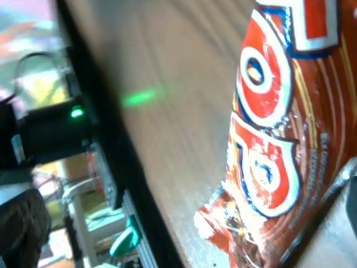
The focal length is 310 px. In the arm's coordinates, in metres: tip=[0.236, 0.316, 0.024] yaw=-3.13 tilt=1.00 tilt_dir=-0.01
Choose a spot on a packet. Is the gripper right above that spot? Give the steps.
Packet: pixel (303, 87)
Where the gripper would land: (254, 181)
Offset right in the image ≈ 0.013 m
Offset up in the image ≈ 0.040 m
Image right, in the arm's axes = (cos(yaw), sin(yaw)) = (cos(-3.13), sin(-3.13)) = (-1.000, -0.012)
Image up, in the arm's axes = (-sin(yaw), cos(yaw)) = (0.012, -1.000)
Move = offset right · image right + offset up · image up = 0.013 · (-1.000, -0.012) + 0.040 · (0.012, -1.000) = (-0.013, -0.040) m
Target = tip + move = (0.236, 0.316) + (-0.013, -0.040) = (0.223, 0.276) m
Length of the move = √((-0.013)² + (-0.040)²) = 0.042 m
Lined up (within 0.02 m)? 0.042 ≥ 0.02, so no
